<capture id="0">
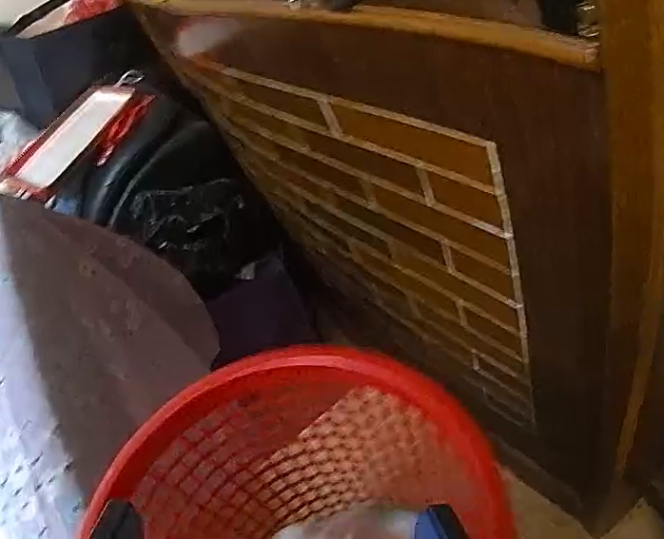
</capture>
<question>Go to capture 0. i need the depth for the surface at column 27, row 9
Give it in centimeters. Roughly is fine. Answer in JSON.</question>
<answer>{"answer_cm": 145}</answer>
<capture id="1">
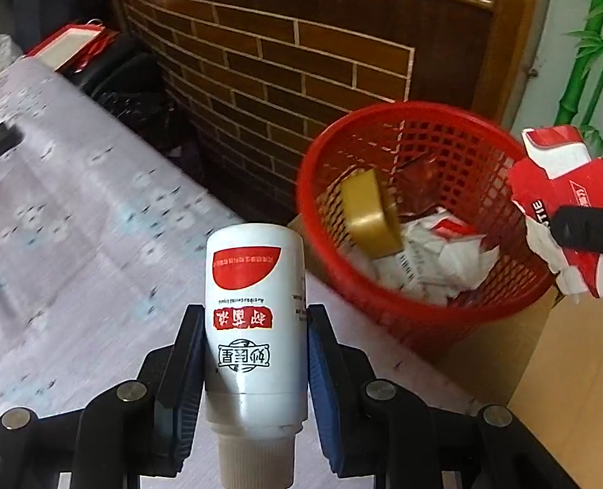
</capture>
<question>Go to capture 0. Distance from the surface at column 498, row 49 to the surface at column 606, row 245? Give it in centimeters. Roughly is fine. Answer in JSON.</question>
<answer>{"answer_cm": 17}</answer>
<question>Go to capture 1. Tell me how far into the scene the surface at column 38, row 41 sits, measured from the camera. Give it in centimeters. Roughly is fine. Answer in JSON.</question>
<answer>{"answer_cm": 92}</answer>
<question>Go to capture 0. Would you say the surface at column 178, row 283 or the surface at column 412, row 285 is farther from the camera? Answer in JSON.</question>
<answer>{"answer": "surface at column 178, row 283"}</answer>
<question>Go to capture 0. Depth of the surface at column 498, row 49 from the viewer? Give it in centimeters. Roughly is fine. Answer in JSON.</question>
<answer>{"answer_cm": 34}</answer>
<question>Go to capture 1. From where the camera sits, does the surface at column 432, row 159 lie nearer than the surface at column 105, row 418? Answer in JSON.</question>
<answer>{"answer": false}</answer>
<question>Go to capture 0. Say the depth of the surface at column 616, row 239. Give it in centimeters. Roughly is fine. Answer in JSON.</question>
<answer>{"answer_cm": 38}</answer>
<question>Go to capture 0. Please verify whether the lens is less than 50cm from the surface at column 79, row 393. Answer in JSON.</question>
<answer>{"answer": true}</answer>
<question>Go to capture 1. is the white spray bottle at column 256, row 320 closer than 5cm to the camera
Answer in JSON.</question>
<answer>{"answer": false}</answer>
